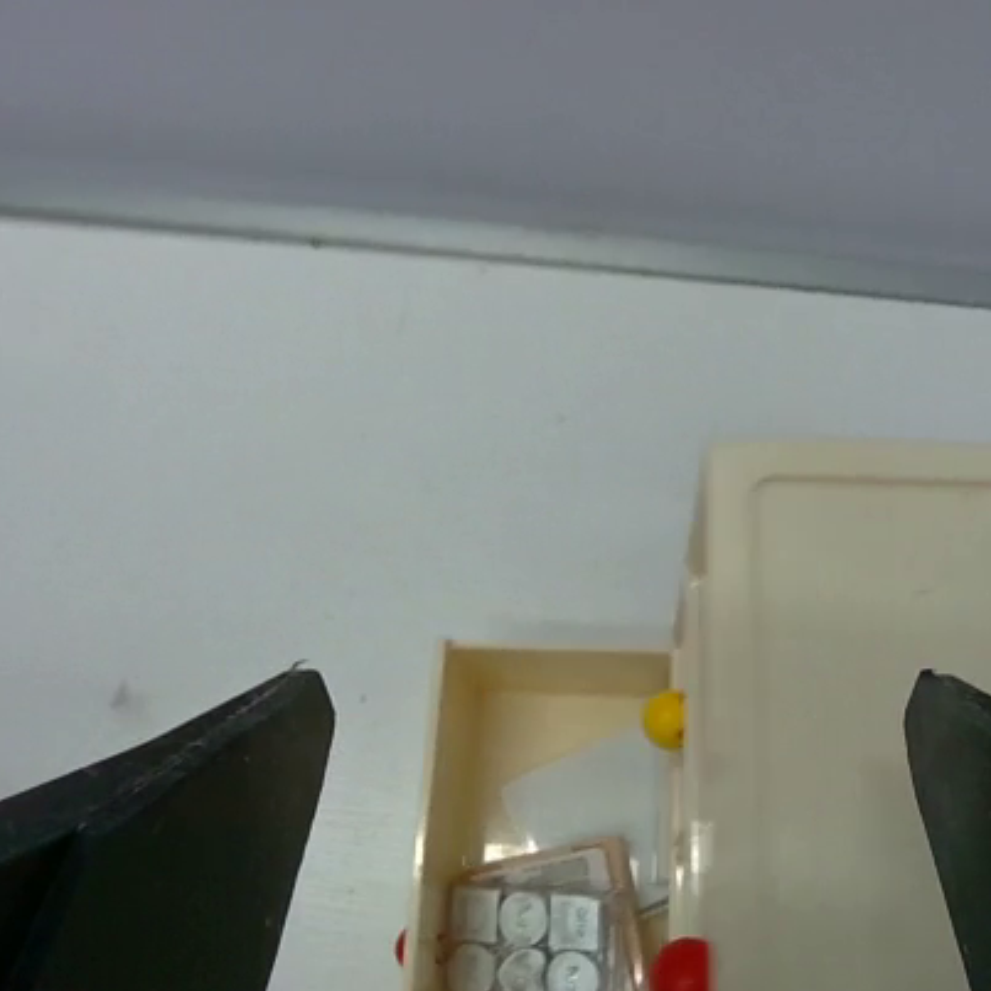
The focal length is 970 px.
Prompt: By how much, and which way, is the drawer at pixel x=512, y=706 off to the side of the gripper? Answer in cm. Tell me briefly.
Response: For the drawer at pixel x=512, y=706: 4.5cm left.

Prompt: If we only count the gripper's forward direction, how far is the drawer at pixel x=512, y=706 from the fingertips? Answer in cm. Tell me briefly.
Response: Approx. 15.2cm.

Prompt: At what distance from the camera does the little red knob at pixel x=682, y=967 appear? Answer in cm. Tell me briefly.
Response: Close to 18.6cm.

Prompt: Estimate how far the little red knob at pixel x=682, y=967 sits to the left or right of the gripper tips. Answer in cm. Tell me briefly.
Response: 1.4cm right, more or less.

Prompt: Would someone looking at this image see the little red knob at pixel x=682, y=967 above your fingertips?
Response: No.

